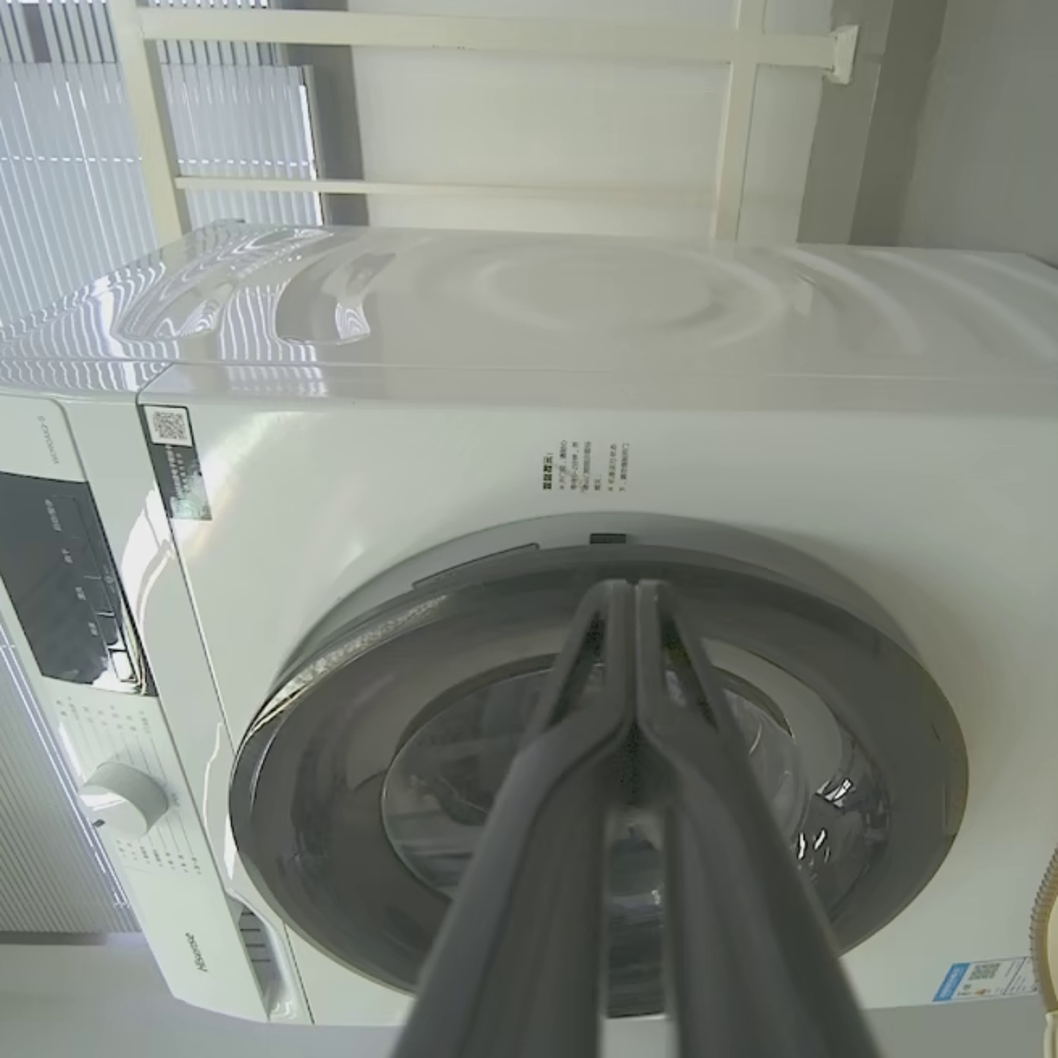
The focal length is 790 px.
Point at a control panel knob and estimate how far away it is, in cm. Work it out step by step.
Location: (121, 794)
Edge pixels: (84, 783), (156, 819)
Size in the image = √((156 − 84)² + (819 − 783)²) = 80 px
Actual size ≈ 5.2 cm
Depth = focal length × actual size ÷ size in the image = 790 × 5.2 ÷ 80 = 51.4 cm
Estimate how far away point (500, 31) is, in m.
1.152
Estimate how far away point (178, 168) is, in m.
1.200
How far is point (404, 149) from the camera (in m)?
1.263
